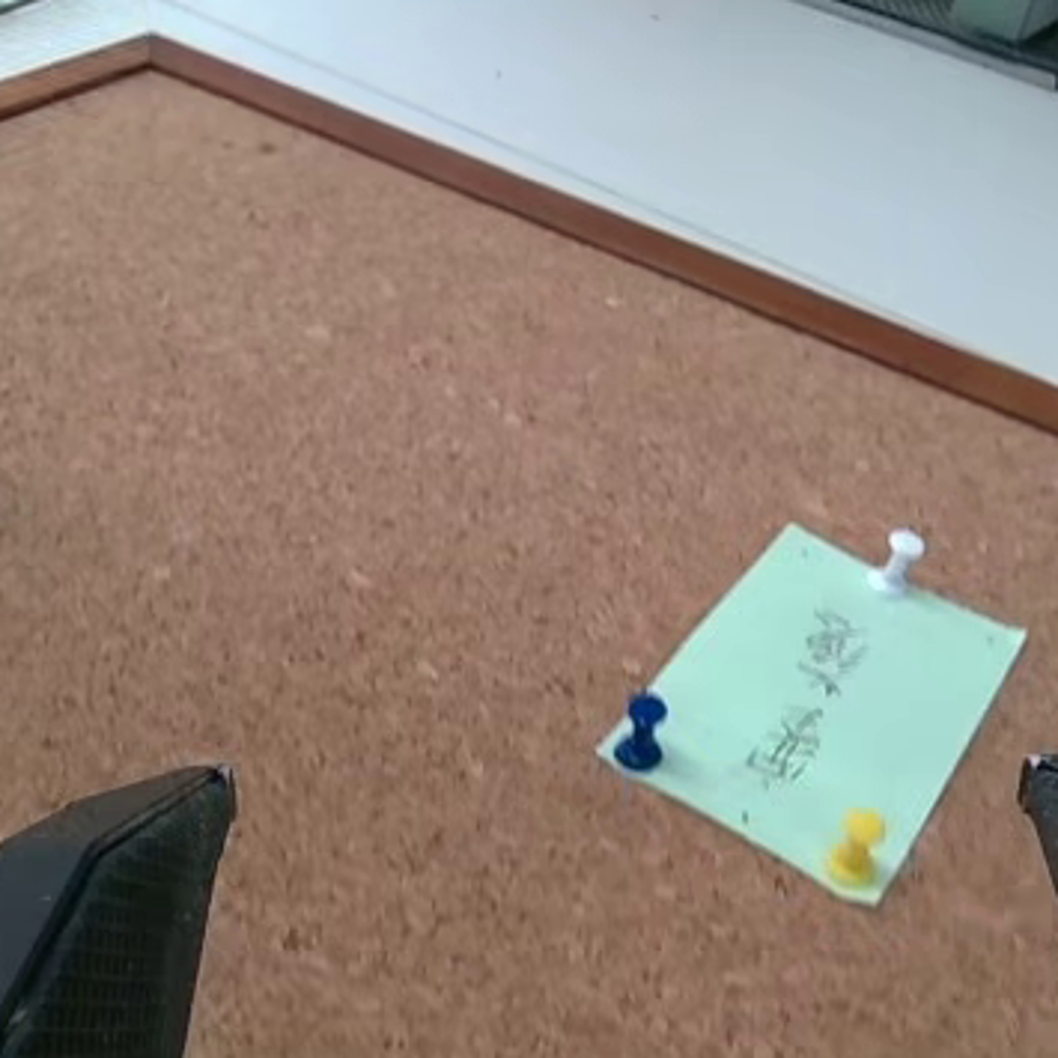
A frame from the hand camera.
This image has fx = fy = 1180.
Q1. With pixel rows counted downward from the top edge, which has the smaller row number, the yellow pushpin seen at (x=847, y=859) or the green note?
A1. the green note

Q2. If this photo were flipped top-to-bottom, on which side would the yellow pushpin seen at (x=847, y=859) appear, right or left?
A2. right

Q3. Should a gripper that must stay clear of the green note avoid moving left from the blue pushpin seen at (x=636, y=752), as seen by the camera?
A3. no

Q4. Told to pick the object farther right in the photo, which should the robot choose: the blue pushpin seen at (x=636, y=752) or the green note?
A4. the green note

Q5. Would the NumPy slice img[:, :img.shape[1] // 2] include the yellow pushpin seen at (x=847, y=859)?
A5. no

